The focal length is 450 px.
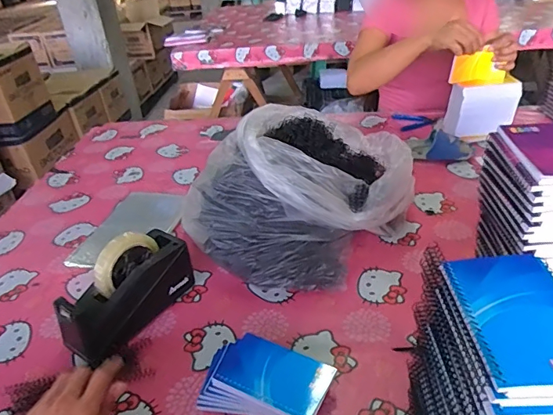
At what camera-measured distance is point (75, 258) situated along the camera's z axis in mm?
869

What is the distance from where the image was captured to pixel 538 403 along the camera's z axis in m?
0.309

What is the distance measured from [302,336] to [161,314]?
0.750ft

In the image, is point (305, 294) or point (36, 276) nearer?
point (305, 294)

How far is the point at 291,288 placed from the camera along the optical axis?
738 millimetres

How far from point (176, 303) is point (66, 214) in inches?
17.48

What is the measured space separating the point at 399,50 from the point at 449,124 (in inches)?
8.96

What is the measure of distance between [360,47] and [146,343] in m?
0.971

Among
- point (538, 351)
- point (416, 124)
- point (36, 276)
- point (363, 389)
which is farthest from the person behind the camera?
point (416, 124)

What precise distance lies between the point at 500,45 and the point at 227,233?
81.3cm

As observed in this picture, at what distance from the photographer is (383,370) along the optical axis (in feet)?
1.986

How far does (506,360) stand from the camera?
317mm

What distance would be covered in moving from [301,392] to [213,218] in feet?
1.036

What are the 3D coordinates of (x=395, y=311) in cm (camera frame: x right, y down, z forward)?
(18.1, 15.8, 69.1)

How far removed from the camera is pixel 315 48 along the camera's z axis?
7.438 feet

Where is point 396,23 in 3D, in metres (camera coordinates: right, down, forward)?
(0.359, -0.552, 1.356)

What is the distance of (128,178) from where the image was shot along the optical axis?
115.6cm

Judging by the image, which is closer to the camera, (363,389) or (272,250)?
(363,389)

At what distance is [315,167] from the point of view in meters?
0.737

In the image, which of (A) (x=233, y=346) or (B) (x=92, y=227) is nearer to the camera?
(A) (x=233, y=346)

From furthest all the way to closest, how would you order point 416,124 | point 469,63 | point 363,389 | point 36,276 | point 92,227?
point 416,124 → point 469,63 → point 92,227 → point 36,276 → point 363,389

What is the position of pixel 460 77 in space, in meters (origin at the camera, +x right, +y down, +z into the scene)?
(0.449, -0.317, 1.104)

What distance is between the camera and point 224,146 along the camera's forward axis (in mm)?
796
